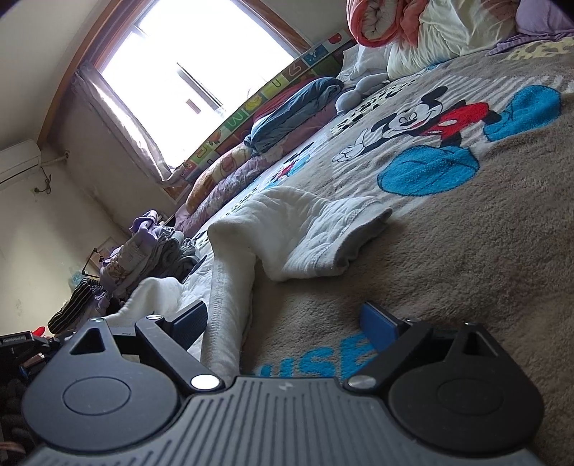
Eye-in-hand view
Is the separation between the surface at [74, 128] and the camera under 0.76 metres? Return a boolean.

false

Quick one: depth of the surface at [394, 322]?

0.10 metres

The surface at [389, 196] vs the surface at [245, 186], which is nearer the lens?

the surface at [389, 196]

